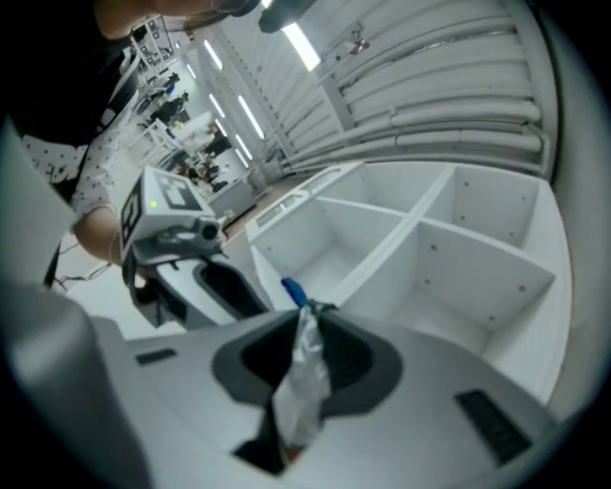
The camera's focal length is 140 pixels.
Query: How far does the spot at pixel column 221, row 209 lie from the point of view of this shot? Give it in m. No need to be exact. Leave out the unit.
Result: 2.3
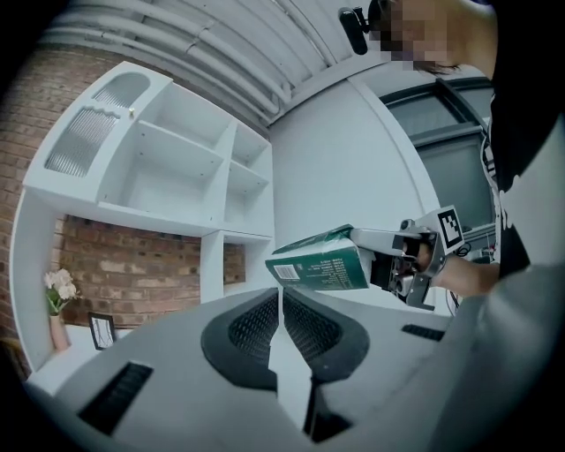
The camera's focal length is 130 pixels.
Query: How far does the spot at pixel column 182, row 235 lie from the point of view of this shot? Give it in m. No need to be exact. Leave out the unit.
Result: 0.6
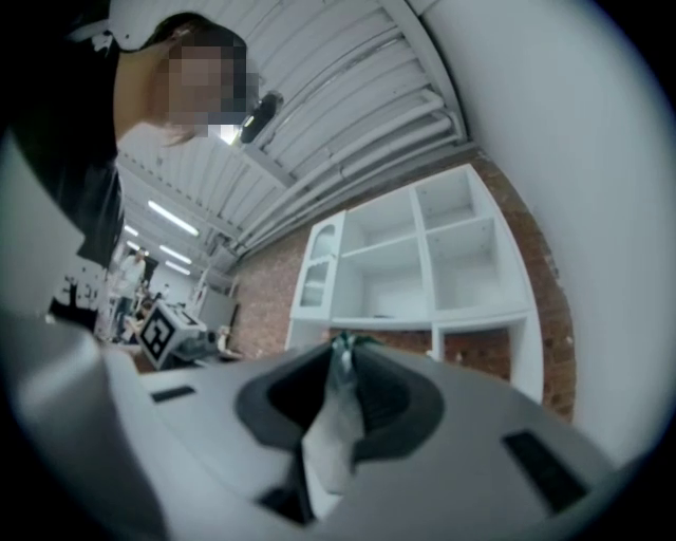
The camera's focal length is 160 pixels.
Query: How far does the spot at pixel column 373, row 239 lie from the point of view of this shot? Give it in m. No need to be exact. Leave out the unit.
Result: 1.0
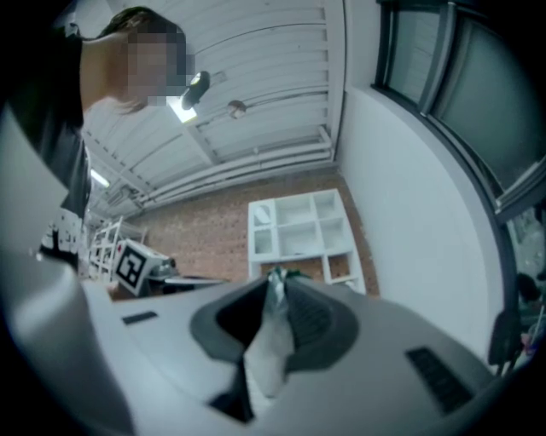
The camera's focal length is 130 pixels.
Query: How far does the spot at pixel column 323, row 168 lie from the point of view of this shot? Give it in m. No need to be exact. Leave out the unit.
Result: 1.8
